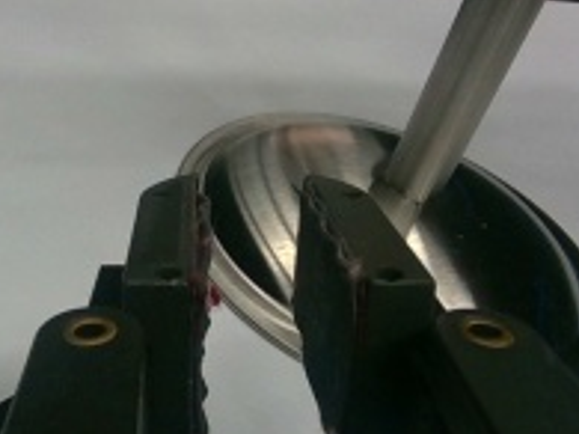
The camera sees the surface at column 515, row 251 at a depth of 23.2 cm.
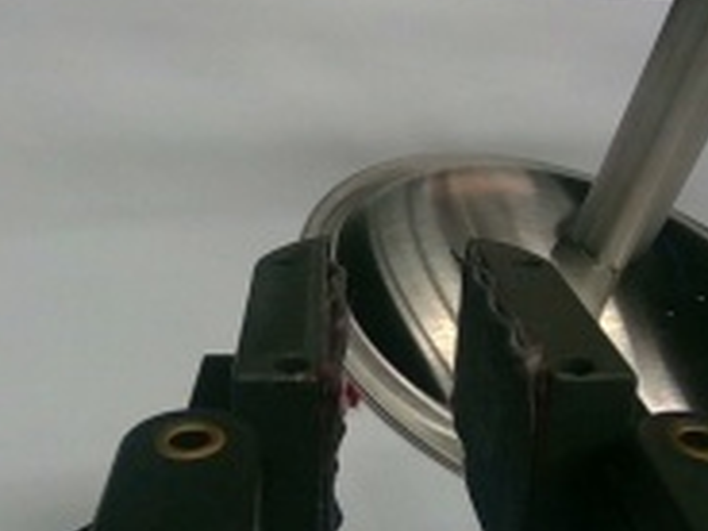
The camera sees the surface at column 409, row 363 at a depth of 18.8 cm.
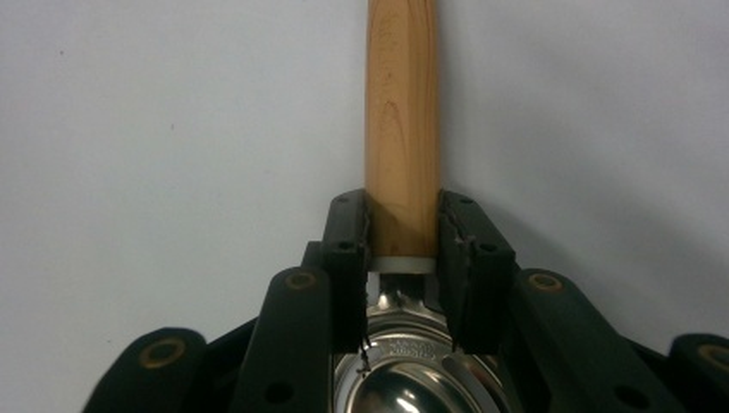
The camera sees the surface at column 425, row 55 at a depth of 9.6 cm.
